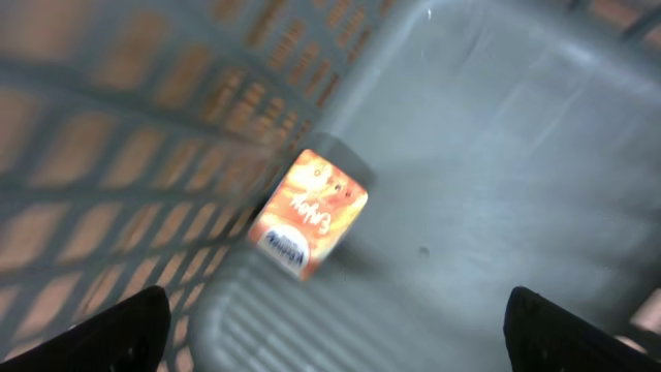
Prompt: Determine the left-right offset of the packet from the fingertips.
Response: 1.6 cm left

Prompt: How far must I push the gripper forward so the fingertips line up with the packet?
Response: 12.6 cm

